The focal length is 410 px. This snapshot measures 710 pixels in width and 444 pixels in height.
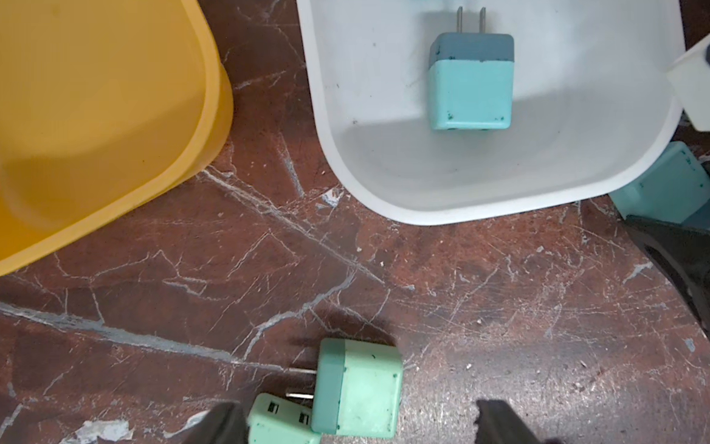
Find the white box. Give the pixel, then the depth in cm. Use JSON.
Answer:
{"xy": [472, 215], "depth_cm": 17.6}

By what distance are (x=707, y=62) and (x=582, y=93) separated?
0.353 feet

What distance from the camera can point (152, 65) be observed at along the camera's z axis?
22.7 centimetres

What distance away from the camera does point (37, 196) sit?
0.231 metres

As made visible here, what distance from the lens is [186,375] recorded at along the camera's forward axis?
24.6cm

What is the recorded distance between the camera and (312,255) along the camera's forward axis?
0.792ft

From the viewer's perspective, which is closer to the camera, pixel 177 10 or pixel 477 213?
pixel 477 213

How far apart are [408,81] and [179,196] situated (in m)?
0.147

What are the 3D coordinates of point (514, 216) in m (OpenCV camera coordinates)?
(0.094, -0.004, 0.241)

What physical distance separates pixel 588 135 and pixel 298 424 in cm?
21.2

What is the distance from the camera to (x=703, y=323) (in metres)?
0.181

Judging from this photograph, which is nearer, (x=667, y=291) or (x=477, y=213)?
(x=477, y=213)

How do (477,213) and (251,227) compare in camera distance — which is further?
(251,227)

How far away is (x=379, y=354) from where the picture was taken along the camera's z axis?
0.225 m

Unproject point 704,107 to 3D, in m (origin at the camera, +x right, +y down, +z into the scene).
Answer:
(0.119, -0.037, 0.136)

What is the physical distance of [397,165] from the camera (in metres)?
0.233

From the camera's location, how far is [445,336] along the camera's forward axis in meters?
0.247

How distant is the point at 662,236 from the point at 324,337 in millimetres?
181
